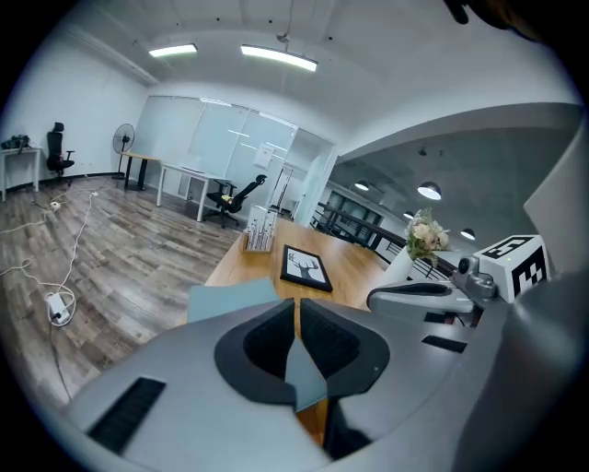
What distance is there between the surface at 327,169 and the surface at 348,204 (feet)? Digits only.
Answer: 10.4
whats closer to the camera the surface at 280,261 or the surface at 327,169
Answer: surface at 280,261
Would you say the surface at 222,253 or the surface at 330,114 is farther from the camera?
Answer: surface at 330,114
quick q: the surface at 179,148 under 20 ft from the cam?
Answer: yes
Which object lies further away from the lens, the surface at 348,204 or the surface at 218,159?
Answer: surface at 348,204
